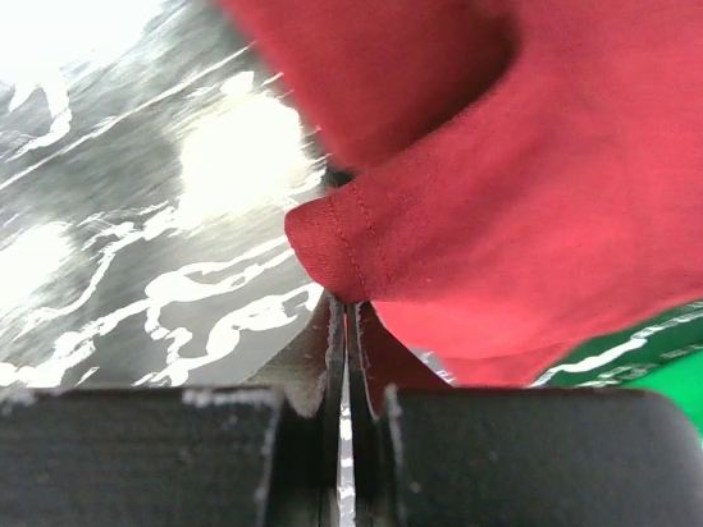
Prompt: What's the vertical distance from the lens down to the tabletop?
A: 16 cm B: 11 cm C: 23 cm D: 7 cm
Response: A

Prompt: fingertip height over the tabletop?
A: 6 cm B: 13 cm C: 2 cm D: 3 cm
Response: A

